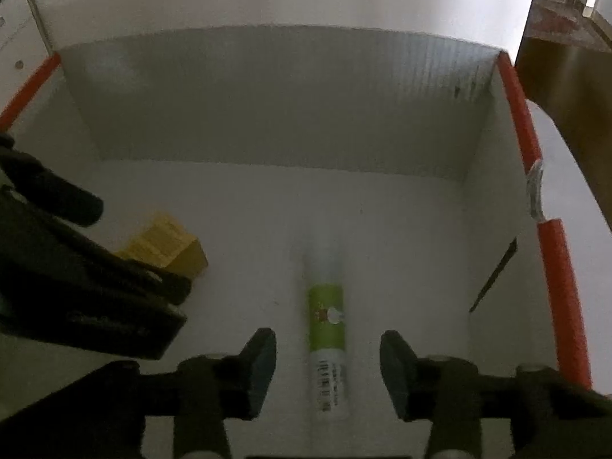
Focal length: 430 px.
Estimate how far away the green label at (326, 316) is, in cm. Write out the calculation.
True size ≈ 3.4 cm
Edge pixels: (325, 284), (327, 348)
Size in pixels = √((327 − 325)² + (348 − 284)²) = 64 px
Depth = focal length × true size ÷ size in pixels = 430 × 3.4 ÷ 64 = 22.8 cm
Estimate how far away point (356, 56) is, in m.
0.222
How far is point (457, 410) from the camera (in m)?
0.071
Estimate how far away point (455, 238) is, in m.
0.263
